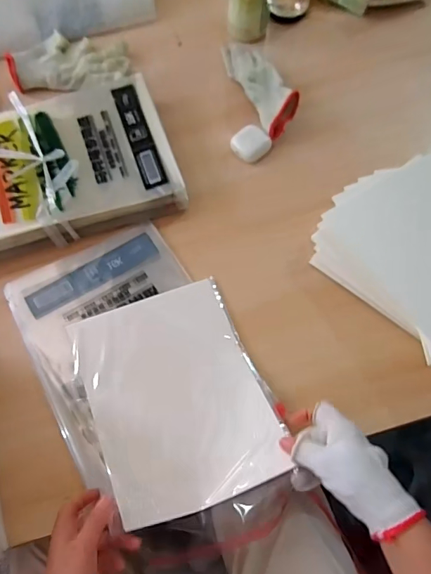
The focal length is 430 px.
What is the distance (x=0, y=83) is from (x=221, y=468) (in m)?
0.690

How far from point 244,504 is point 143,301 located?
0.917 feet

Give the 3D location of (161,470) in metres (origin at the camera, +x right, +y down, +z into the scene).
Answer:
(-0.059, 0.202, 0.438)

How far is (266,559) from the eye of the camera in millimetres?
489

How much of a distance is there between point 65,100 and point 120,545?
2.011 feet

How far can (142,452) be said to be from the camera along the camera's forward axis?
1.479 feet

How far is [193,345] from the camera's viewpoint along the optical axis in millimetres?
530

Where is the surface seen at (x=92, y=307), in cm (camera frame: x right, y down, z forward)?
(-16.2, 3.0, 55.3)

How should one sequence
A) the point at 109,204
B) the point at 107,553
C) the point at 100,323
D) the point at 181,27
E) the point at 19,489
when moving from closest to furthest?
the point at 107,553
the point at 19,489
the point at 100,323
the point at 109,204
the point at 181,27

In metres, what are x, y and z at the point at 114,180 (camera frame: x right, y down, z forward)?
(-0.141, -0.137, 0.615)

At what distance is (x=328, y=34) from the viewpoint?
32.39 inches

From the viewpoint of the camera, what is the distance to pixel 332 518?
20.92 inches

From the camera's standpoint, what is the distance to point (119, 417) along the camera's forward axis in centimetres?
47.4

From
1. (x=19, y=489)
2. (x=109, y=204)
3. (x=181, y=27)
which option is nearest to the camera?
(x=19, y=489)

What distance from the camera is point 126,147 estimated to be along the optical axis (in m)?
0.641

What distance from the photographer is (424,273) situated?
518mm

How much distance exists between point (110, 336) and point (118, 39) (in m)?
0.523

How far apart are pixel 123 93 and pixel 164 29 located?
196 mm

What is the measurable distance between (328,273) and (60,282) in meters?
0.349

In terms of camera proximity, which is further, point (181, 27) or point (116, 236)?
point (181, 27)

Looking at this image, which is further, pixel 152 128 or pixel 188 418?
pixel 152 128

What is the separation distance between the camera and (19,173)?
607mm

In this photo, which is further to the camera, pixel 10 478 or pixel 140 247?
pixel 140 247
